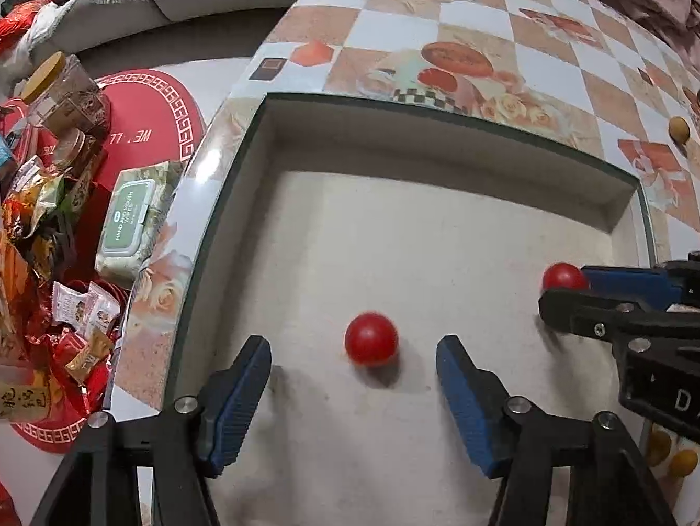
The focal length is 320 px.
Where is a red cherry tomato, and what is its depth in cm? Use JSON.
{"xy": [371, 338], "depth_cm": 11.8}
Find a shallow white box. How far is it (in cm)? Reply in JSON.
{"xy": [434, 146], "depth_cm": 15.4}
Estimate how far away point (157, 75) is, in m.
0.476
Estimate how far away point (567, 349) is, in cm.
13.0
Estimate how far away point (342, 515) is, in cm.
10.9
